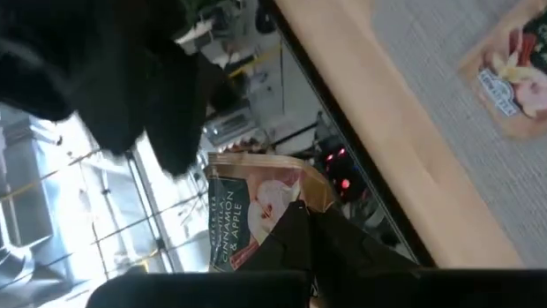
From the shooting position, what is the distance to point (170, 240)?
353.6cm

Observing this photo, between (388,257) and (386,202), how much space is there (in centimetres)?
37.3

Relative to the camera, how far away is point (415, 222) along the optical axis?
0.378 meters

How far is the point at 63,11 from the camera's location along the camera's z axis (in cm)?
11.3

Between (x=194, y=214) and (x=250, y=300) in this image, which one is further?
(x=194, y=214)

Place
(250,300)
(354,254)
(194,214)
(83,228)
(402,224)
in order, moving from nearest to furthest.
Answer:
(250,300), (354,254), (402,224), (83,228), (194,214)

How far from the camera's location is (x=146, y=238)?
11.380ft

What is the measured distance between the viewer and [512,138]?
0.185 m

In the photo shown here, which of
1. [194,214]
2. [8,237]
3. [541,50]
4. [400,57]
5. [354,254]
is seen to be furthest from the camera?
[194,214]

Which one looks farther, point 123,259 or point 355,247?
point 123,259

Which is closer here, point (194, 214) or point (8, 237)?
point (8, 237)

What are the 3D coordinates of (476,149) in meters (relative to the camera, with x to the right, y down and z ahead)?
(0.159, -0.003, 0.218)

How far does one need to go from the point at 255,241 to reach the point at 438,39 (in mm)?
198

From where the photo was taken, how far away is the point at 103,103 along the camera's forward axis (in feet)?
0.349

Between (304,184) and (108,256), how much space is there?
3.843 metres

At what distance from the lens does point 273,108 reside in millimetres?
4637

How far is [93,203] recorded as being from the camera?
334.2 centimetres

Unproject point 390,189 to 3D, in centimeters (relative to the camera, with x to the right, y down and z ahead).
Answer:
(16.8, 5.1, 40.6)

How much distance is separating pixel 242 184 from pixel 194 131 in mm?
38

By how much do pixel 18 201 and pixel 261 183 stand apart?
385.6 cm

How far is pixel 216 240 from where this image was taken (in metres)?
0.131

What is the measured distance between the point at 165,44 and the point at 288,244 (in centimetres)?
14.4

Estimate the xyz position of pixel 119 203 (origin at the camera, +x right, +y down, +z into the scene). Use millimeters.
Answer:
(-1872, 603, 3484)
